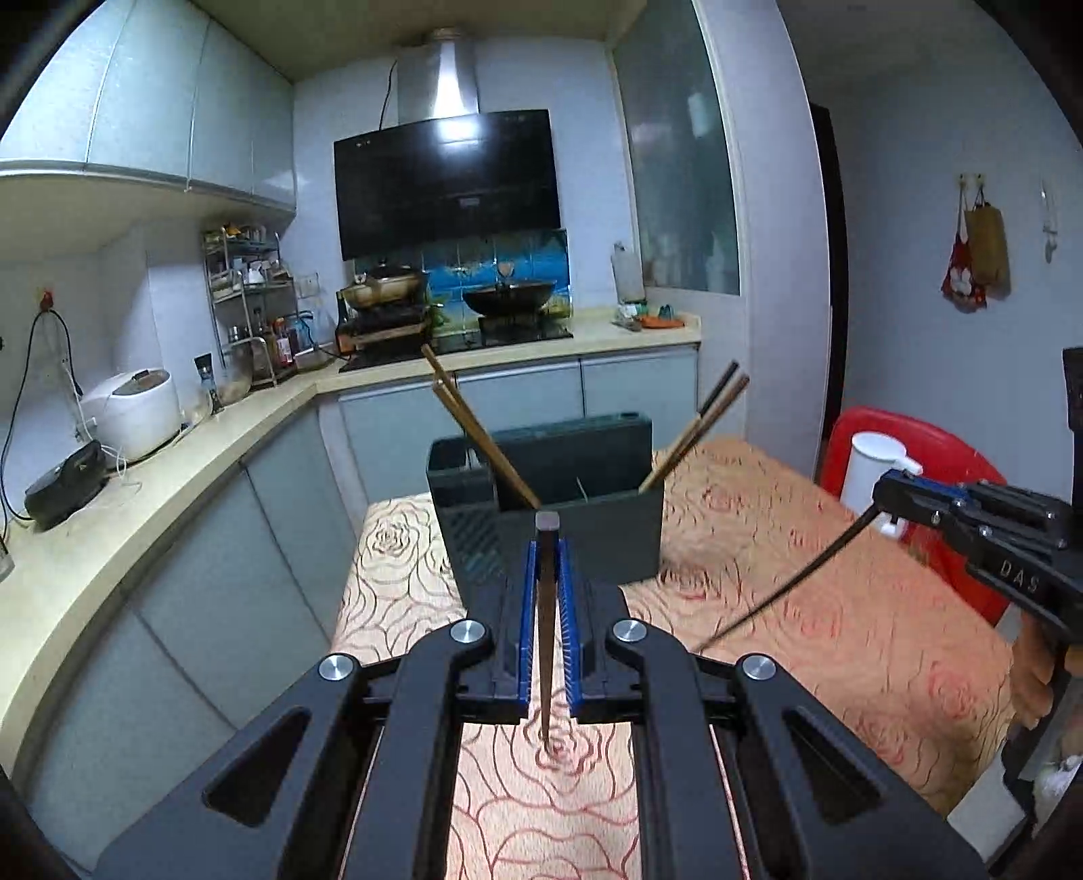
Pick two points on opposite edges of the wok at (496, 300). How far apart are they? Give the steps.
Actual span ≈ 28.9 cm
Edge pixels: (465, 303), (551, 296)
Apparent span = sqrt((551 - 465)^2 + (303 - 296)^2) = 86 px
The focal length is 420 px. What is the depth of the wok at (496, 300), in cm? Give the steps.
Distance from the camera = focal length * actual span / apparent span = 420 * 28.9 / 86 = 141.1 cm
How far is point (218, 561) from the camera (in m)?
0.578
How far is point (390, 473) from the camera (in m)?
1.267
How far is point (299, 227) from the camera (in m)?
1.367
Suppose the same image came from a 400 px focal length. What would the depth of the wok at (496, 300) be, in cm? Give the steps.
Distance from the camera = focal length * actual span / apparent span = 400 * 28.9 / 86 = 134.4 cm
